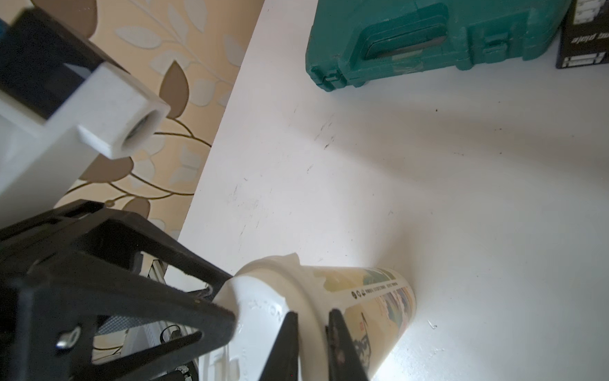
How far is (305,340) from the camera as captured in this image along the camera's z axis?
93mm

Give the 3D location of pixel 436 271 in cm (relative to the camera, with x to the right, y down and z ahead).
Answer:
(12.6, 7.2, 21.8)

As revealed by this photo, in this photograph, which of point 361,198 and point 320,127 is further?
point 320,127

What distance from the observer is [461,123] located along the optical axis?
22.7 centimetres

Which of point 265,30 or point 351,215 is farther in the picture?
point 265,30

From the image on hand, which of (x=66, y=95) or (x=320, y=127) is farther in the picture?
(x=320, y=127)

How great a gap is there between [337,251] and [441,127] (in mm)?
173

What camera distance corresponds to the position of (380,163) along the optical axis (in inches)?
10.75

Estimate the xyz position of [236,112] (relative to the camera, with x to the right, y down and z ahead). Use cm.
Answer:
(-14.2, -15.4, 49.7)

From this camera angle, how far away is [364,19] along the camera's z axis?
25.9cm

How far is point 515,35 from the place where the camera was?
0.189 meters

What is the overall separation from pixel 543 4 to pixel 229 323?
285mm

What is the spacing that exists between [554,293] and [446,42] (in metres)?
0.215

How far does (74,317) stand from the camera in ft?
0.280

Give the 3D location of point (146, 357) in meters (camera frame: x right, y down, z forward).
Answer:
(-0.071, 0.071, 0.106)

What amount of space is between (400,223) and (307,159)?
0.520ft

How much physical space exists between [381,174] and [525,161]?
0.408 ft

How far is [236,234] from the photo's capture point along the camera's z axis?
0.421m

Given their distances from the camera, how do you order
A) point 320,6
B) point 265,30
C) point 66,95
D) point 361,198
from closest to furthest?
1. point 66,95
2. point 361,198
3. point 320,6
4. point 265,30

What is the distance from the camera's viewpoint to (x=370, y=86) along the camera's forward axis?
301 mm

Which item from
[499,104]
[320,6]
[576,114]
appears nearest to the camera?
[576,114]

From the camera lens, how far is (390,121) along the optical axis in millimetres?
274

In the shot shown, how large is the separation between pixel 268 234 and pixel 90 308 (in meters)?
0.283
